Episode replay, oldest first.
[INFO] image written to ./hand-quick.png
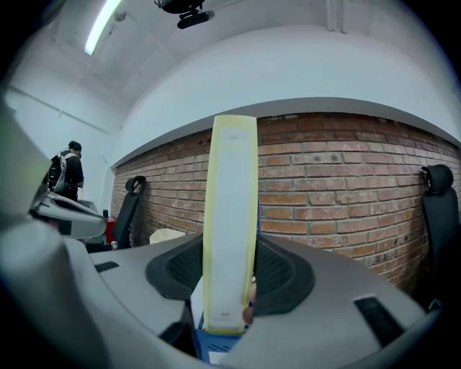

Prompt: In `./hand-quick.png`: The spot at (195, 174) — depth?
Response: 64.3 cm

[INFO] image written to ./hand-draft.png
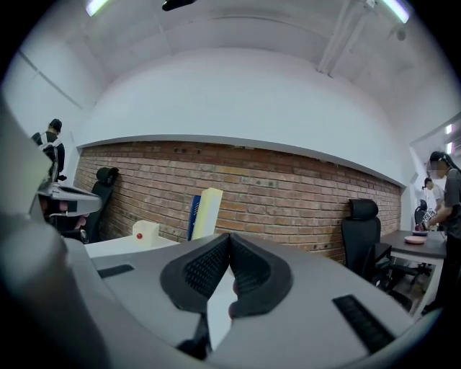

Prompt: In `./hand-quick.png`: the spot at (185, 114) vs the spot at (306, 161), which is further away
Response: the spot at (185, 114)

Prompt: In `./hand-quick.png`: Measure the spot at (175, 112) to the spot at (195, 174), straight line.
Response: 46.8 cm

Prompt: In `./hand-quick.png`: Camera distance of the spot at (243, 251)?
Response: 7.3 cm

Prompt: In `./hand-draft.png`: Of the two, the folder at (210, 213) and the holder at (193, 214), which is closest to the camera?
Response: the folder

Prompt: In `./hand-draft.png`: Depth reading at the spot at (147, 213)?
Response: 69.1 cm

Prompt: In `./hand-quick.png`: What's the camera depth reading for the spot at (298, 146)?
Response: 44.1 cm

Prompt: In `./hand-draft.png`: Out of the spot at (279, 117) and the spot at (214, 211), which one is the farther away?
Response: the spot at (279, 117)

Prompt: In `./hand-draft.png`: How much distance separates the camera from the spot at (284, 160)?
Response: 72.3 cm

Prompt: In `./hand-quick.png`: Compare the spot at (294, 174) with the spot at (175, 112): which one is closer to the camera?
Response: the spot at (294, 174)

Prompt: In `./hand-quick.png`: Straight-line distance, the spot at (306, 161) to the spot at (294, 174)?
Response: 8.5 cm

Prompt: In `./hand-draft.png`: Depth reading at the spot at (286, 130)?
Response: 61.6 cm

